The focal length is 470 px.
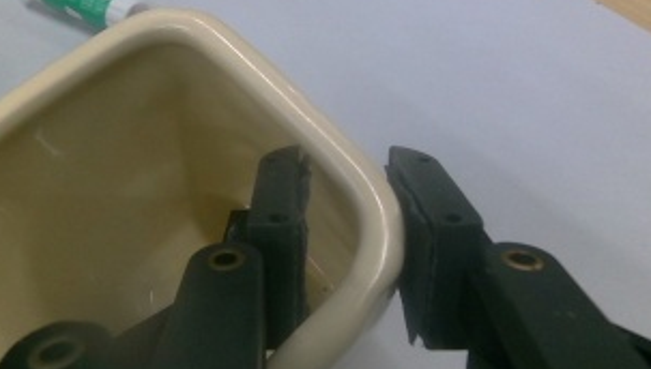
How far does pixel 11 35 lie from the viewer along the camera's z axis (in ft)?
0.93

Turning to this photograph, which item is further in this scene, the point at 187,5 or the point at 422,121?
the point at 187,5

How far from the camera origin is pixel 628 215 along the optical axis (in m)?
0.22

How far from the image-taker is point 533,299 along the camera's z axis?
0.06 meters

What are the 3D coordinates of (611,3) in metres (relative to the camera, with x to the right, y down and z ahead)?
(0.189, -0.121, 0.311)

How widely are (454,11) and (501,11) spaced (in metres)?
0.03

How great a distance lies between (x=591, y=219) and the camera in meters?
0.22

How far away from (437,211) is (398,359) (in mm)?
136

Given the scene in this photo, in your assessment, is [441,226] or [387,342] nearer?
[441,226]

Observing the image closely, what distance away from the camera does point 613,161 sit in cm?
23.4

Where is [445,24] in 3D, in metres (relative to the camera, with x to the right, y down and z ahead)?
(0.071, -0.096, 0.276)

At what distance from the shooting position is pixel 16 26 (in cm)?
28.8

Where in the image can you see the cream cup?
(117,222)

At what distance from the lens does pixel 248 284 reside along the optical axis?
6.6 centimetres

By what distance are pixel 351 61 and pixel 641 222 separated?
162mm

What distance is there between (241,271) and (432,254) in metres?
0.03

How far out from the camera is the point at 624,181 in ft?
0.75

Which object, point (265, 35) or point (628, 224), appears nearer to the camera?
point (628, 224)
